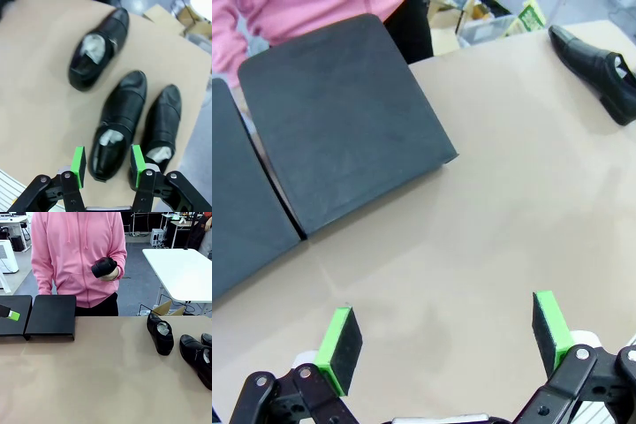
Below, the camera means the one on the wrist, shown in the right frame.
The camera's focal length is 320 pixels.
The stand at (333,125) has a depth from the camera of 0.370 m.
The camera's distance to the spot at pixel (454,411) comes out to 0.357 m.
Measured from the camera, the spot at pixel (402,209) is 0.437 m away.
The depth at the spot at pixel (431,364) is 0.375 m.
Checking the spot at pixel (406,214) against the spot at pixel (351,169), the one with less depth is the spot at pixel (351,169).
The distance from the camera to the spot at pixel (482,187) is 0.464 m.
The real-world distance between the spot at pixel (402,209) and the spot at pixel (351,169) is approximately 0.100 m.
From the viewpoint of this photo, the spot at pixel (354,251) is 0.410 m away.
